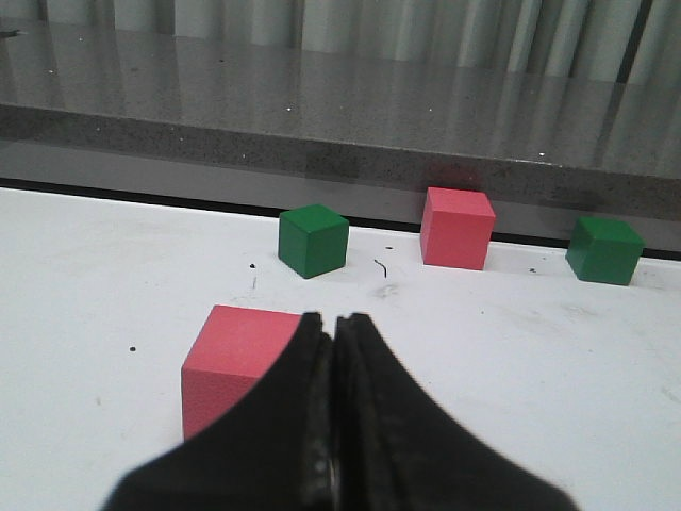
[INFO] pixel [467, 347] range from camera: 41.2 cm
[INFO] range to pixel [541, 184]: 54.9 cm
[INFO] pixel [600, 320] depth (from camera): 46.1 cm
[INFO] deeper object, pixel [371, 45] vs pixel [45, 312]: pixel [371, 45]
